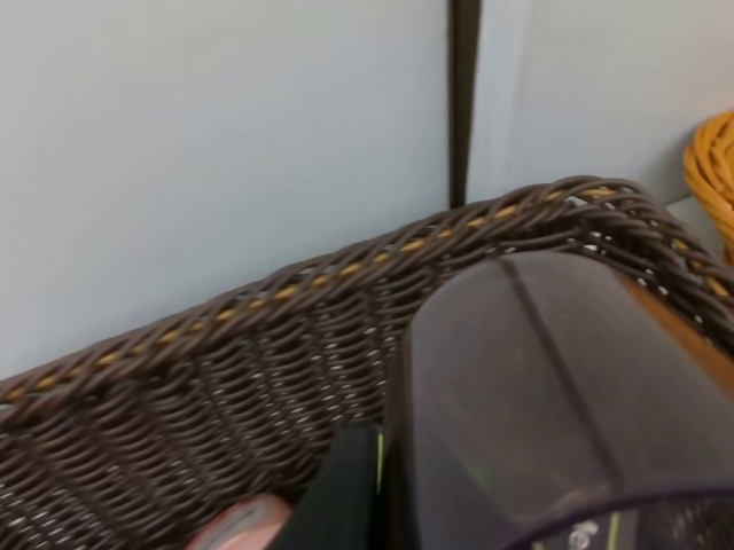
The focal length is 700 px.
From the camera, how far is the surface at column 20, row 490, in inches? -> 9.6
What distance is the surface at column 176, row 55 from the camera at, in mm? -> 221
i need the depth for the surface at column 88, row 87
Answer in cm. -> 22.2
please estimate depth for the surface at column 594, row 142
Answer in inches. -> 12.3
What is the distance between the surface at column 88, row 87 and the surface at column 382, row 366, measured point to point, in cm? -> 13.8
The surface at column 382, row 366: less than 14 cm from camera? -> No
